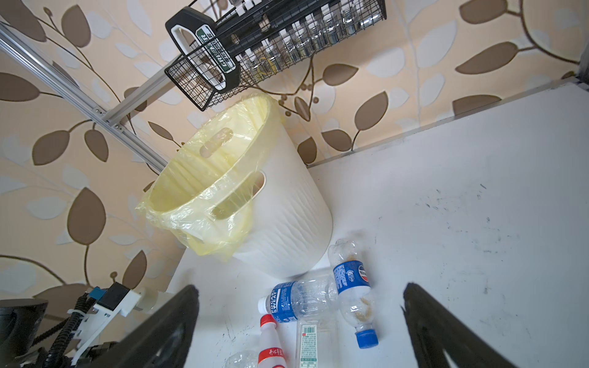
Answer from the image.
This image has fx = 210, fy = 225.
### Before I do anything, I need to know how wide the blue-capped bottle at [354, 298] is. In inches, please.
It's about 2.2 inches across.

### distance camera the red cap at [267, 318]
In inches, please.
Estimated at 16.2 inches.

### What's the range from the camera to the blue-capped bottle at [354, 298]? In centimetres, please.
Approximately 33.2 centimetres.

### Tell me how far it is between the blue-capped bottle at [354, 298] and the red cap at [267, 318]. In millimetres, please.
Best guess: 190 millimetres.

